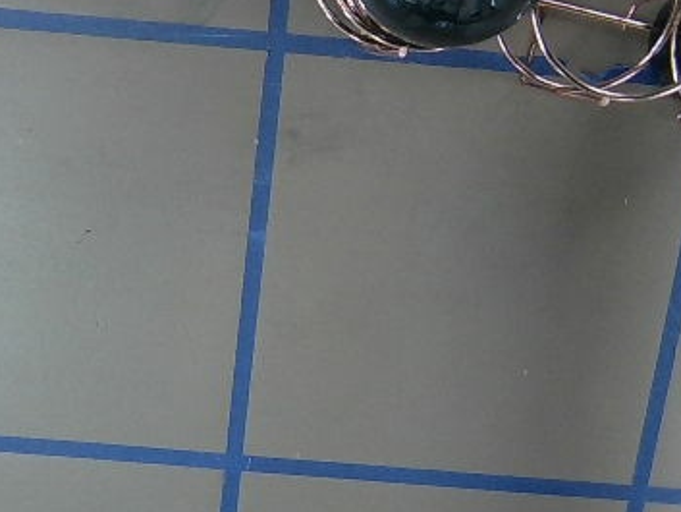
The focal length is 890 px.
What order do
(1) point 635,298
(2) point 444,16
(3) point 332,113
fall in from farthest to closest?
(1) point 635,298 > (3) point 332,113 > (2) point 444,16

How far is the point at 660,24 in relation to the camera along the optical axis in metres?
0.472

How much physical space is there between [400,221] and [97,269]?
16.8 centimetres

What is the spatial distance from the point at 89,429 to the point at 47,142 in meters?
0.166

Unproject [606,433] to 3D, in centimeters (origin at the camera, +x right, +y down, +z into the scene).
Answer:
(15.3, 10.2, 53.6)

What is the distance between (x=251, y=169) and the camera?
47.7 cm

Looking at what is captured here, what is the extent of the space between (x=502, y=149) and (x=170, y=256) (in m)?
0.189

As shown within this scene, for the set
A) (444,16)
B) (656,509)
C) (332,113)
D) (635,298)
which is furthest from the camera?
(656,509)

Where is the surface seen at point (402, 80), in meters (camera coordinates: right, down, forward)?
(0.032, -0.093, 0.475)

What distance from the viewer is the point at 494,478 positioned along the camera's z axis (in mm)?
536

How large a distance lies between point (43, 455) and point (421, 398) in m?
0.220

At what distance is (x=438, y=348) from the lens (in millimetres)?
513

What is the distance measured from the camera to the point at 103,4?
1.471 feet

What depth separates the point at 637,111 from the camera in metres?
0.492

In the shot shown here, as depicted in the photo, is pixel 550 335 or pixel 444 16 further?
pixel 550 335

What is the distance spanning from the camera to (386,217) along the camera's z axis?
491mm

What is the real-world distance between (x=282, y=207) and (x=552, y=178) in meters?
0.147

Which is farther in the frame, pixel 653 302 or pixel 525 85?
pixel 653 302

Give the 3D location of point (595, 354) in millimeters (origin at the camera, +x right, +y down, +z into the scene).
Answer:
(143, 55, 523)

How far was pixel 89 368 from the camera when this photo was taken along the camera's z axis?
1.620 ft

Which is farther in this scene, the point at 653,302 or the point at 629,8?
the point at 653,302

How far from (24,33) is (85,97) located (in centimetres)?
4.5

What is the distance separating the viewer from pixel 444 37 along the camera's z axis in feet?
1.030
